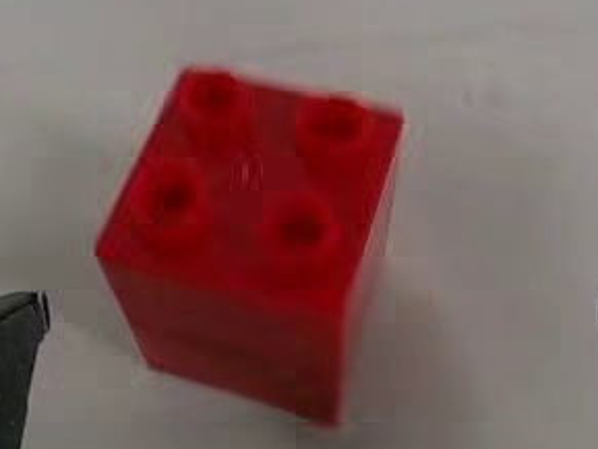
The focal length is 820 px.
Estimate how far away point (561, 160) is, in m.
0.153
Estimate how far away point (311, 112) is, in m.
0.114
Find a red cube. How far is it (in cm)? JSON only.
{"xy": [255, 238], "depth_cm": 10.8}
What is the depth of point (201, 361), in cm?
12.5
